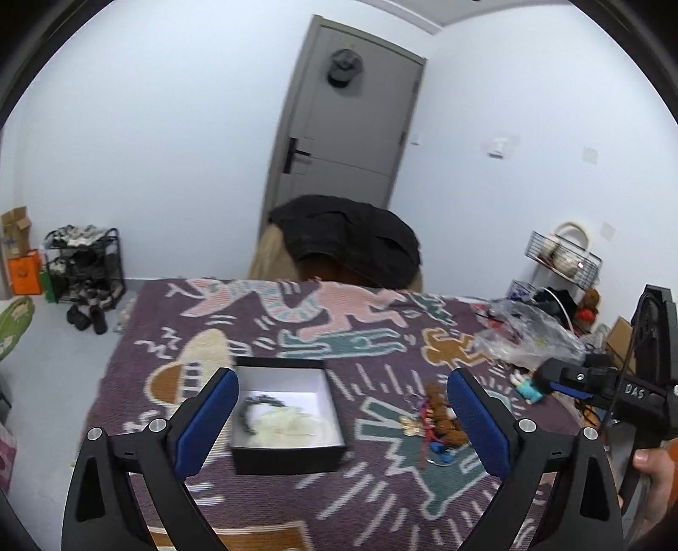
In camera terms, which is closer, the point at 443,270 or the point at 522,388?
the point at 522,388

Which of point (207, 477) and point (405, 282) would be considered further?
point (405, 282)

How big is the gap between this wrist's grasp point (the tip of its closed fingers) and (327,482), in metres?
0.175

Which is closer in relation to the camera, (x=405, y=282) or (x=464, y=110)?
(x=405, y=282)

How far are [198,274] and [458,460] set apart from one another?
5.999 ft

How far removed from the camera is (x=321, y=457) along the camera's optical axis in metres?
0.200

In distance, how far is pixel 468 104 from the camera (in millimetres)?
1041

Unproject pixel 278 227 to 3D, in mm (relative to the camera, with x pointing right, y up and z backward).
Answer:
(-173, 185, -685)

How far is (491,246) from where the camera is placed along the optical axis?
1039 mm

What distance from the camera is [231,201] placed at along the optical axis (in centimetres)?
147.4

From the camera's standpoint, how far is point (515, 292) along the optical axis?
776 mm

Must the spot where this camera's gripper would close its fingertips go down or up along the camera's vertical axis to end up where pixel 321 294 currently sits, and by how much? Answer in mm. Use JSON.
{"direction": "up", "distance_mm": 35}

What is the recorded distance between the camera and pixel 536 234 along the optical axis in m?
0.693

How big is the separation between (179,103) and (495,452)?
1.833 metres

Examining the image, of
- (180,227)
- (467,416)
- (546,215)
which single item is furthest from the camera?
(180,227)

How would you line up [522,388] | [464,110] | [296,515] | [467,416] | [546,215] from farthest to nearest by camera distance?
[464,110] > [546,215] > [522,388] > [296,515] > [467,416]

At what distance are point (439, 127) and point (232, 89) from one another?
4.227 ft

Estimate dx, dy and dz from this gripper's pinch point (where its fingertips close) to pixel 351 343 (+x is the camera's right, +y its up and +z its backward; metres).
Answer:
(0.018, -0.047, -0.302)

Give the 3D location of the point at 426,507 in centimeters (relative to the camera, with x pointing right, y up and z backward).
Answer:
(8.9, -22.4, -19.7)

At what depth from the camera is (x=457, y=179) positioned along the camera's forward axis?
120.7 centimetres

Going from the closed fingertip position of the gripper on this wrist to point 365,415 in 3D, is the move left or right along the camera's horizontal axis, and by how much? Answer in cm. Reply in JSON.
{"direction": "right", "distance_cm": 3.1}

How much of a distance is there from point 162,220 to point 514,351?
6.098 ft

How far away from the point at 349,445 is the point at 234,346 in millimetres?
215

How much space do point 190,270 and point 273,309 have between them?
147.4 cm

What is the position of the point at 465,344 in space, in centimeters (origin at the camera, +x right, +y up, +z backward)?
(26.4, -10.6, -50.4)

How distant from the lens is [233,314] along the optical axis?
42.0 centimetres

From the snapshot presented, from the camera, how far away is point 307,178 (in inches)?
61.61
